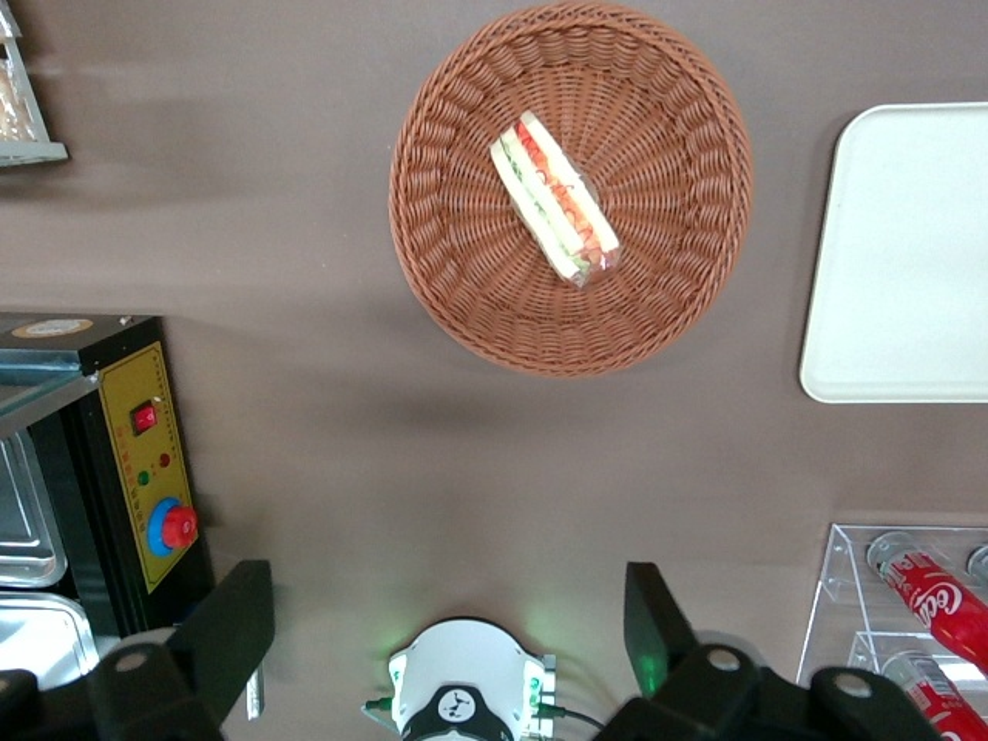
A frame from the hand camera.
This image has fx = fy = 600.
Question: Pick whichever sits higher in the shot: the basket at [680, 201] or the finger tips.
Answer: In the shot, the basket at [680, 201] appears higher than the finger tips.

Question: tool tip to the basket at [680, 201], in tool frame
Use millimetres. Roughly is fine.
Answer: The basket at [680, 201] is 173 mm right, 145 mm up and 385 mm forward.

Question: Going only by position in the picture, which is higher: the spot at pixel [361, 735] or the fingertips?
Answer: In the picture, the fingertips appear higher than the spot at pixel [361, 735].

